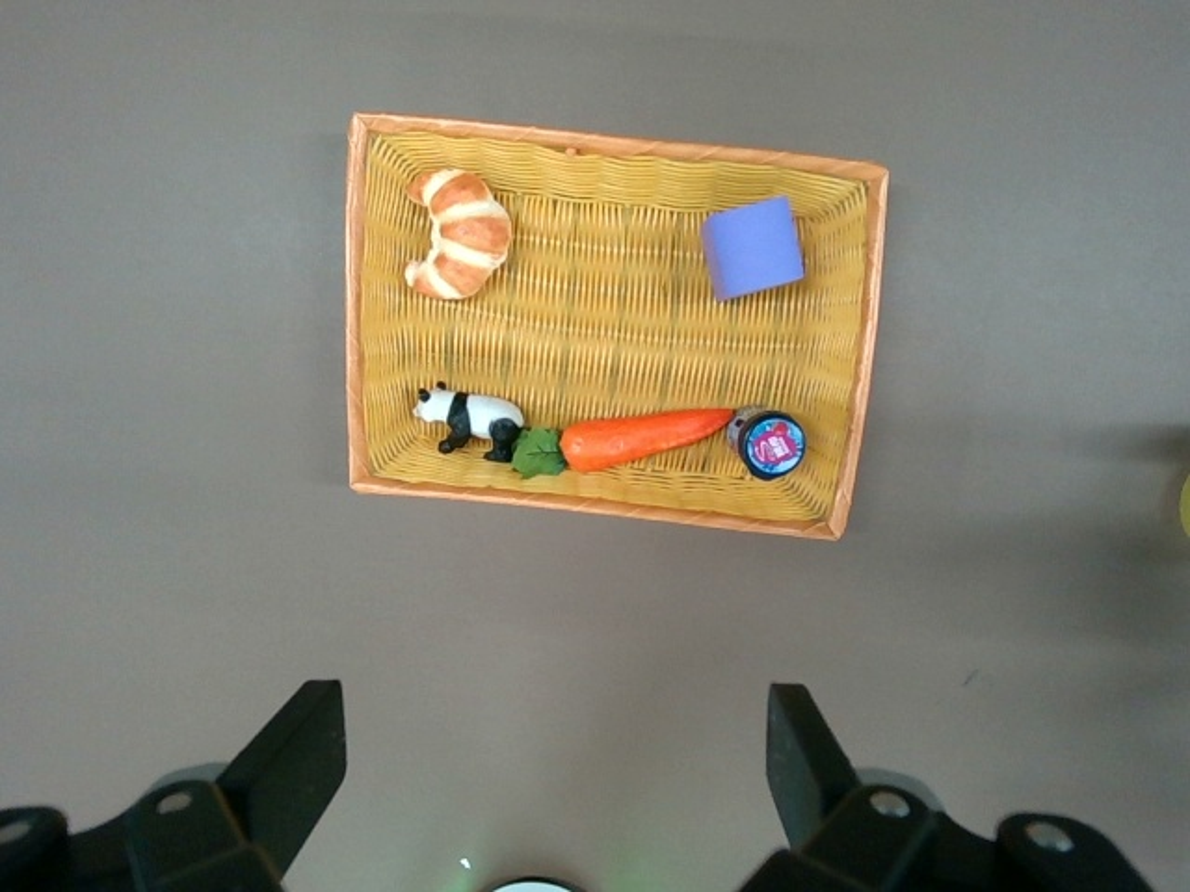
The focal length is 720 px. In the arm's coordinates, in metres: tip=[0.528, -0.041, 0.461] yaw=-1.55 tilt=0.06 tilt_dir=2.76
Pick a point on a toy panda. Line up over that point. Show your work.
Toy panda: at (493, 419)
Where the gripper would land: (601, 452)
Gap right in the image ~ -0.087 m
Gap up in the image ~ 0.030 m
Image right, in the arm's axes = (cos(yaw), sin(yaw)) = (cos(-1.55), sin(-1.55)) = (0.021, -1.000)
Image up, in the arm's axes = (-sin(yaw), cos(yaw)) = (1.000, 0.021)
Move = gap right * image right + gap up * image up = -0.087 * (0.021, -1.000) + 0.030 * (1.000, 0.021) = (0.028, 0.088) m
Target = tip + move = (0.528, -0.041) + (0.028, 0.088) = (0.556, 0.047) m
Distance to move = sqrt(0.028**2 + 0.088**2) = 0.092 m
Lined up before the move (within 0.02 m)? 0.092 >= 0.02, so no
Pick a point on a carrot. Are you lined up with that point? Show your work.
Carrot: at (614, 441)
Where the gripper would land: (601, 452)
Gap right in the image ~ 0.011 m
Gap up in the image ~ 0.009 m
Image right, in the arm's axes = (cos(yaw), sin(yaw)) = (cos(-1.55), sin(-1.55)) = (0.021, -1.000)
Image up, in the arm's axes = (-sin(yaw), cos(yaw)) = (1.000, 0.021)
Move = gap right * image right + gap up * image up = 0.011 * (0.021, -1.000) + 0.009 * (1.000, 0.021) = (0.009, -0.011) m
Target = tip + move = (0.528, -0.041) + (0.009, -0.011) = (0.537, -0.052) m
Distance to move = sqrt(0.009**2 + (-0.011)**2) = 0.014 m
Lined up (within 0.02 m)? 0.014 < 0.02, so yes
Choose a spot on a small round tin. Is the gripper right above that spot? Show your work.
Small round tin: at (766, 437)
Where the gripper would land: (601, 452)
Gap right in the image ~ 0.123 m
Gap up in the image ~ 0.017 m
Image right, in the arm's axes = (cos(yaw), sin(yaw)) = (cos(-1.55), sin(-1.55)) = (0.021, -1.000)
Image up, in the arm's axes = (-sin(yaw), cos(yaw)) = (1.000, 0.021)
Move = gap right * image right + gap up * image up = 0.123 * (0.021, -1.000) + 0.017 * (1.000, 0.021) = (0.020, -0.123) m
Target = tip + move = (0.528, -0.041) + (0.020, -0.123) = (0.548, -0.164) m
Distance to move = sqrt(0.020**2 + (-0.123)**2) = 0.125 m
Lined up (within 0.02 m)? 0.125 >= 0.02, so no
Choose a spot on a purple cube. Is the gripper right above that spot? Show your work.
Purple cube: at (750, 242)
Where the gripper would land: (601, 452)
Gap right in the image ~ 0.112 m
Gap up in the image ~ 0.159 m
Image right, in the arm's axes = (cos(yaw), sin(yaw)) = (cos(-1.55), sin(-1.55)) = (0.021, -1.000)
Image up, in the arm's axes = (-sin(yaw), cos(yaw)) = (1.000, 0.021)
Move = gap right * image right + gap up * image up = 0.112 * (0.021, -1.000) + 0.159 * (1.000, 0.021) = (0.161, -0.109) m
Target = tip + move = (0.528, -0.041) + (0.161, -0.109) = (0.689, -0.150) m
Distance to move = sqrt(0.161**2 + (-0.109)**2) = 0.194 m
Lined up (within 0.02 m)? 0.194 >= 0.02, so no
